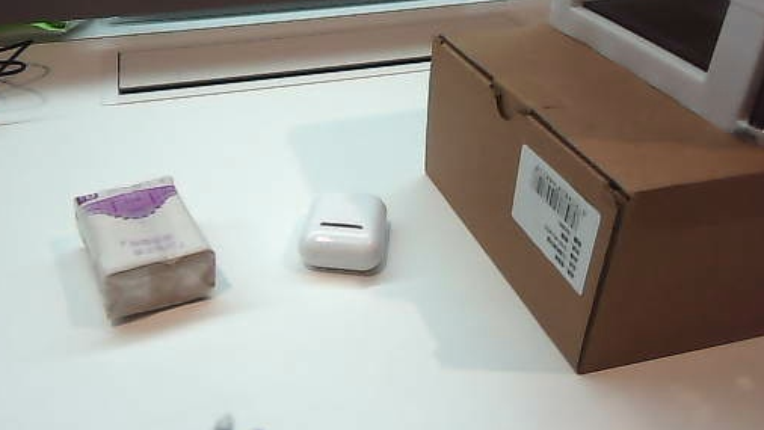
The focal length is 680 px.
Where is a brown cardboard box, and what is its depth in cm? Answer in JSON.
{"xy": [680, 257], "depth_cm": 26.9}
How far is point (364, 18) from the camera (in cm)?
68.3
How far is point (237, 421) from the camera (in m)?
0.278
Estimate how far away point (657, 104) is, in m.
0.302
